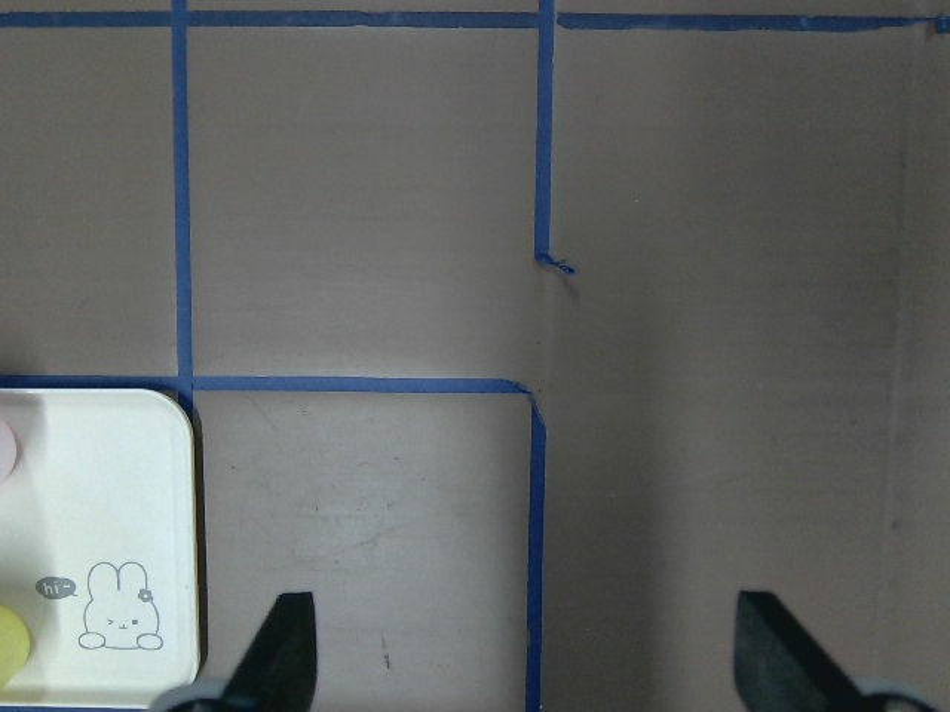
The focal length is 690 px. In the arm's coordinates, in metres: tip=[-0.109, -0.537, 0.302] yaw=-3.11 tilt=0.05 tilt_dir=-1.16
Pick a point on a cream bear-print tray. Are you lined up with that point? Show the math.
Cream bear-print tray: pixel (97, 497)
Where the gripper would land: (505, 414)
Gap right in the picture ≈ -0.281 m
Gap up in the picture ≈ -0.056 m
Picture right, in the arm's axes = (cos(yaw), sin(yaw)) = (cos(-3.11), sin(-3.11)) = (-1.000, -0.032)
Picture up, in the arm's axes = (-sin(yaw), cos(yaw)) = (0.032, -1.000)
Move = gap right × picture right + gap up × picture up = -0.281 × (-1.000, -0.032) + (-0.056) × (0.032, -1.000) = (0.279, 0.065) m
Target = tip + move = (-0.109, -0.537) + (0.279, 0.065) = (0.170, -0.472) m
Length of the move = √(0.279² + 0.065²) = 0.286 m
Lined up (within 0.02 m)? 0.286 ≥ 0.02, so no
